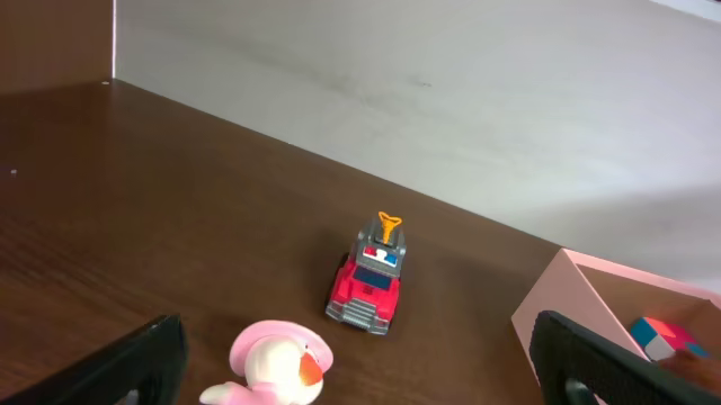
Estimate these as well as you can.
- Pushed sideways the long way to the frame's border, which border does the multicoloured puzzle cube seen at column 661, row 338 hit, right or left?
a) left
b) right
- a)
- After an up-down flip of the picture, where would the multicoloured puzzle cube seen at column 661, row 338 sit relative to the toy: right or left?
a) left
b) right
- b)
